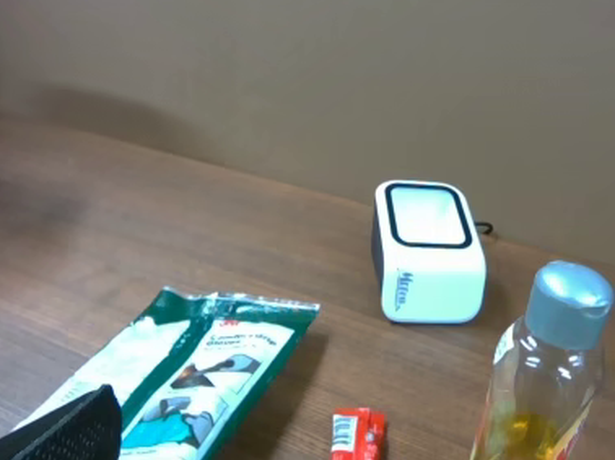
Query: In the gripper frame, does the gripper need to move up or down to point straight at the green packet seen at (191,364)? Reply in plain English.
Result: For pointing at the green packet seen at (191,364), the required vertical shift in the gripper's frame is down.
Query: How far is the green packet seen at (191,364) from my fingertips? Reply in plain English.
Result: Measured at the fingertips, my distance to the green packet seen at (191,364) is 27.9 centimeters.
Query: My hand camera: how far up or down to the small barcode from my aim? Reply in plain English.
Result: The up/down move of the end effector in its own frame that lines it up with the small barcode is 17.8 centimeters down.
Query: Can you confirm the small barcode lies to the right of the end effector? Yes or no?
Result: no
